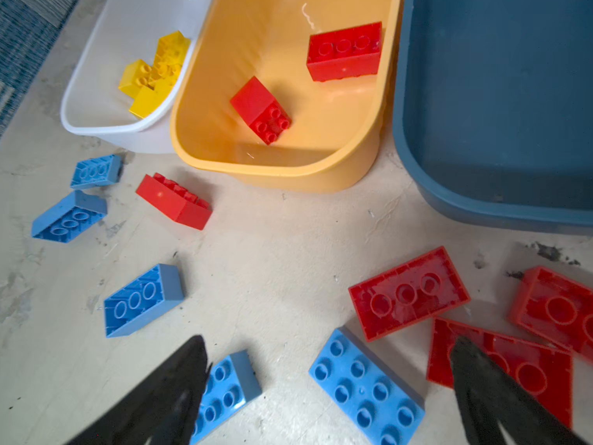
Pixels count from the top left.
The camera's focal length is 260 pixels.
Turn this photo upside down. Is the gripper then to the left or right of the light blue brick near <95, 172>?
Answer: left
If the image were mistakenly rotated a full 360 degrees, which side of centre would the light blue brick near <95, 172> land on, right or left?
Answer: left
